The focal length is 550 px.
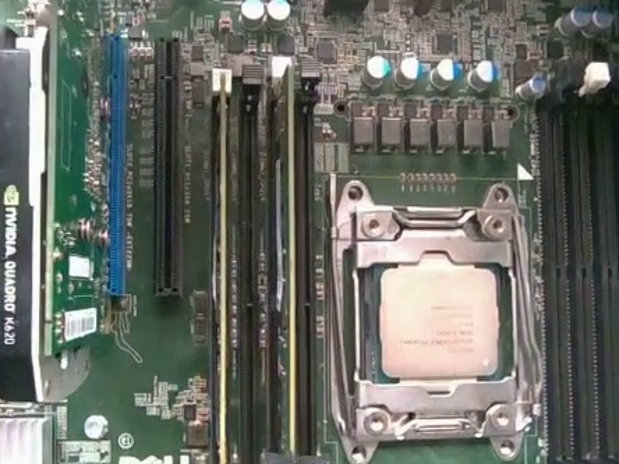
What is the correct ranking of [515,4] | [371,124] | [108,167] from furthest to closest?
1. [515,4]
2. [371,124]
3. [108,167]

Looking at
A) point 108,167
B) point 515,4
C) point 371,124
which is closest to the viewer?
point 108,167

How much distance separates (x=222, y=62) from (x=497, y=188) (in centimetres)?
11.3

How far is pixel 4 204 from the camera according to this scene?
12.1 centimetres

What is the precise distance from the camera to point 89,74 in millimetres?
156

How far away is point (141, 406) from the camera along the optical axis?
0.186m

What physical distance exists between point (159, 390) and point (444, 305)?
0.106 m

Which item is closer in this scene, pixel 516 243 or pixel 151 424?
pixel 151 424

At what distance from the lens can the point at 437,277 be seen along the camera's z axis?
0.202m

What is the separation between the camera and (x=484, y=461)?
204mm

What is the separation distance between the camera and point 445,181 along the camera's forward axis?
0.213 metres

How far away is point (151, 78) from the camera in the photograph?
20.0 cm

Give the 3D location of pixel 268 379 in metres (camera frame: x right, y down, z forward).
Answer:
(-0.015, 0.052, 0.192)

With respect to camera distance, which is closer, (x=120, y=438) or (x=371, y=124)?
(x=120, y=438)

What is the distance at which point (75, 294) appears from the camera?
0.454 ft

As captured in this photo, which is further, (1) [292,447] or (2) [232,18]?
(2) [232,18]

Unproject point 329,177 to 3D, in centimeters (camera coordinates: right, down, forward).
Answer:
(0.7, -1.9, 20.4)

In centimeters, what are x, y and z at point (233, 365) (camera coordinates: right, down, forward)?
(-2.7, 4.7, 19.0)

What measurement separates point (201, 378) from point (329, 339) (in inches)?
1.88

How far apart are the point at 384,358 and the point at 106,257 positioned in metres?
0.101

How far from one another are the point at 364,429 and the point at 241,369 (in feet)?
0.158

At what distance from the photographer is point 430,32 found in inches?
8.64

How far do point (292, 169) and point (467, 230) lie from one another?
6.9 cm
